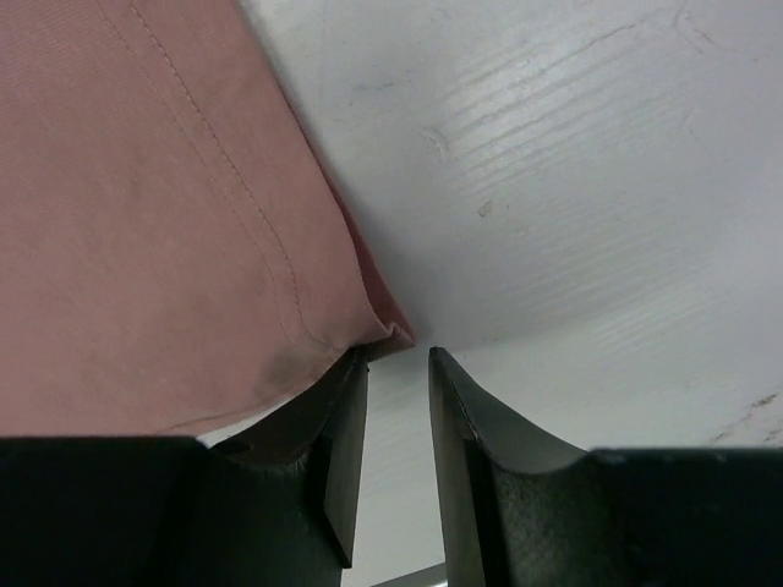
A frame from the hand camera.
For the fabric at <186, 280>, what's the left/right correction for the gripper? 60 millimetres left
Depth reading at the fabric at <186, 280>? 136 millimetres
